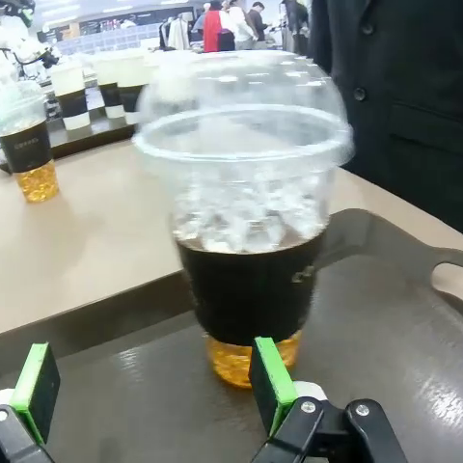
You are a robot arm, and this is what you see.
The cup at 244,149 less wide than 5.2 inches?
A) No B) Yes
B)

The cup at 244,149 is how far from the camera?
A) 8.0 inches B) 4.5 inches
B)

